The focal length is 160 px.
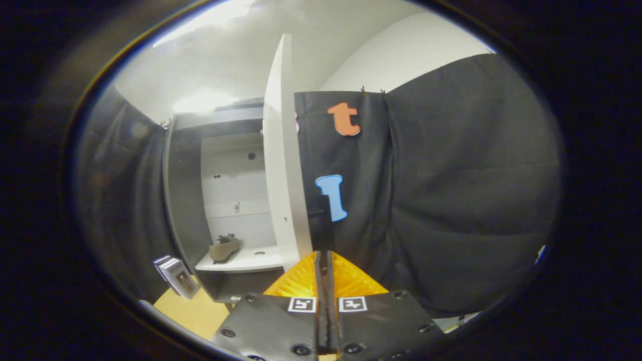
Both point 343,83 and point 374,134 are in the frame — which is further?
point 343,83

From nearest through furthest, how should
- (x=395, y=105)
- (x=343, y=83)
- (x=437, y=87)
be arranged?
(x=437, y=87), (x=395, y=105), (x=343, y=83)

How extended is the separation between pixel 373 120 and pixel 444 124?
0.51 meters

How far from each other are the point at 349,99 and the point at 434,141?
684 millimetres

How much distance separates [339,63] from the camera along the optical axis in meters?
1.73

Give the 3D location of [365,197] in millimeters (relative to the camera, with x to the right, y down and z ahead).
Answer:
(253, 74, 1018)

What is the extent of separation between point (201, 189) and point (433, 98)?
4.442 feet

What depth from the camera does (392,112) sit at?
3.239 ft

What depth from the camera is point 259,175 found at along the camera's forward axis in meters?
0.76

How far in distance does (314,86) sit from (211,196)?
2.94m

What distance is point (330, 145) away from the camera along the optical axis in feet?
3.31

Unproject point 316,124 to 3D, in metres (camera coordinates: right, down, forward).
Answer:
(-0.063, -0.473, 1.005)

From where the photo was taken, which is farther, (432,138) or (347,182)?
(347,182)

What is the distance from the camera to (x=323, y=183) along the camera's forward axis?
3.285 ft

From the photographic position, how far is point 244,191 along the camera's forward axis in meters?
0.72

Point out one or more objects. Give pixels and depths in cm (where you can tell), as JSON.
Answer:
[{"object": "white shelf", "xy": [243, 260], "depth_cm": 48.3}, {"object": "open shoe cabinet door", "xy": [282, 165]}]

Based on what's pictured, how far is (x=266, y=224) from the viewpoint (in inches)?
29.52

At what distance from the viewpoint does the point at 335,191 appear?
1.01 meters
